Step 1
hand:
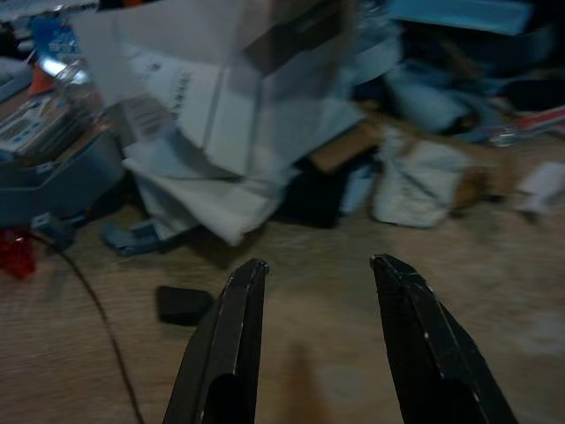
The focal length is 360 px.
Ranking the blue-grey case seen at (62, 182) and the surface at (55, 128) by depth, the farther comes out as the surface at (55, 128).
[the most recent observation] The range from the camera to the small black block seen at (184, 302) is 20.4 centimetres.
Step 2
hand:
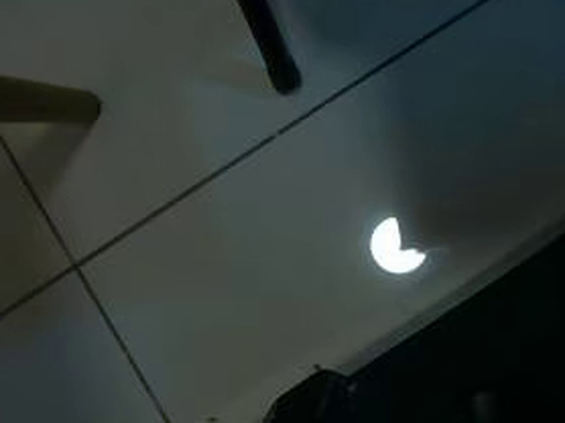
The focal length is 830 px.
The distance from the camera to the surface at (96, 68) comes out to 77.0 centimetres.
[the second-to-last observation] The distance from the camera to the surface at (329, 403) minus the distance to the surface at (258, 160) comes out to -5.7 centimetres.
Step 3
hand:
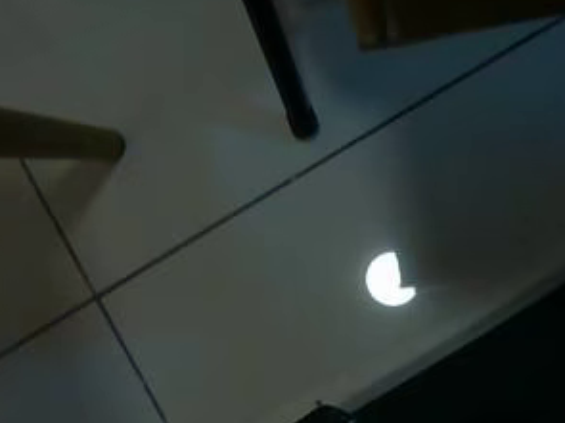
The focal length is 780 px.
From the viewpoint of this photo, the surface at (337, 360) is 69.4 centimetres away.
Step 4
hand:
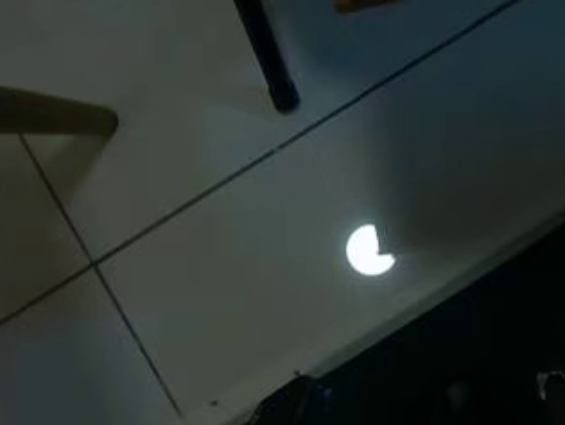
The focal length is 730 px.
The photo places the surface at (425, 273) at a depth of 67.6 centimetres.
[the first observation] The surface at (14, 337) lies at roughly 21.5 centimetres from the camera.
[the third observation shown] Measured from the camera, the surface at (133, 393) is 73.5 centimetres away.
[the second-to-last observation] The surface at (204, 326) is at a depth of 73.1 centimetres.
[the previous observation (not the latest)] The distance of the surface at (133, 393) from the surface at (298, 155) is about 26.8 centimetres.
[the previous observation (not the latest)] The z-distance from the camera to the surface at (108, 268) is 75.6 centimetres.
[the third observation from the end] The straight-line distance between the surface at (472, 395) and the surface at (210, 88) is 35.0 centimetres.
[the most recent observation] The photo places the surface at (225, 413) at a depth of 70.1 centimetres.
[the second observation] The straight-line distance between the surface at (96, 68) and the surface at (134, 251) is 16.6 centimetres.
